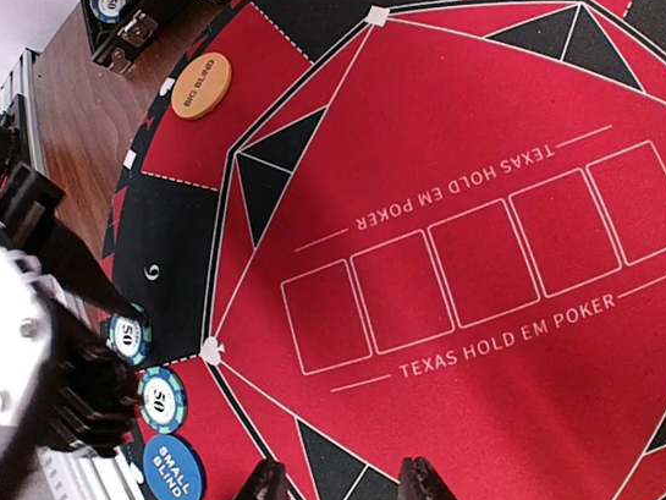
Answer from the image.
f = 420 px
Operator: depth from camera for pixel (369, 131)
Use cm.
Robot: 19.4 cm
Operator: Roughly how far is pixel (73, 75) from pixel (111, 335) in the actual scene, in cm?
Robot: 28.7 cm
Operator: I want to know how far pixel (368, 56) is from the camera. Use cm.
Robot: 20.2 cm
